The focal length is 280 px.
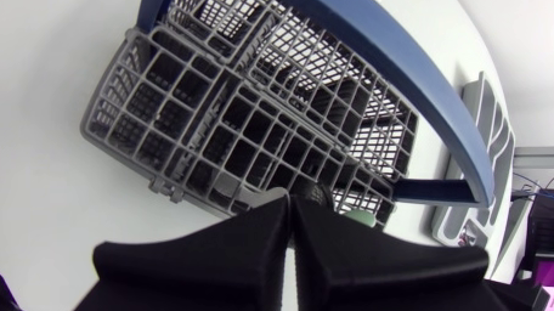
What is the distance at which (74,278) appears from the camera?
0.662 ft

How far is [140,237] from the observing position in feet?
0.773

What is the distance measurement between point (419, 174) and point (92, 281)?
47.4cm

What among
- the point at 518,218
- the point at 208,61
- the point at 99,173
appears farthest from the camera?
the point at 518,218

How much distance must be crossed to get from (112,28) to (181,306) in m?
0.271

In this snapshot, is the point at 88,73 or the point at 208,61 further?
the point at 88,73

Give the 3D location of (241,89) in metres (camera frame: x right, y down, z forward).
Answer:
(-0.019, -0.035, 0.142)

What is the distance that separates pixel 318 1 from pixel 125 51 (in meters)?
0.096

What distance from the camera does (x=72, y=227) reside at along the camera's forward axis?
204 mm

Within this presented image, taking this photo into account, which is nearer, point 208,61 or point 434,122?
point 434,122

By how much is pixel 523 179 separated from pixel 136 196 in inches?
61.57

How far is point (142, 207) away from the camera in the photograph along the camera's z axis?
0.237 m

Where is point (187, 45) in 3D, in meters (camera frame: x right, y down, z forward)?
(-0.044, -0.053, 0.122)

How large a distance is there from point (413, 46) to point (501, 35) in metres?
0.819

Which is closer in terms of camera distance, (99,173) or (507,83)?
(99,173)

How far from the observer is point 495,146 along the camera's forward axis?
53.6 centimetres

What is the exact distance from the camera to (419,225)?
41.7 cm

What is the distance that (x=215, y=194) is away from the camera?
143 millimetres

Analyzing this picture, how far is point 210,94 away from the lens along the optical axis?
13.5cm

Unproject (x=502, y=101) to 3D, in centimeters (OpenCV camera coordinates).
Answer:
(69.8, -15.3, 63.2)

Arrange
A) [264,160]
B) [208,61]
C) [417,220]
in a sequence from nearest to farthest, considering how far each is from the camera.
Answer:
[208,61] → [264,160] → [417,220]

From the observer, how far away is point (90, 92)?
21.1 centimetres

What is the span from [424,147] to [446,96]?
1.261ft
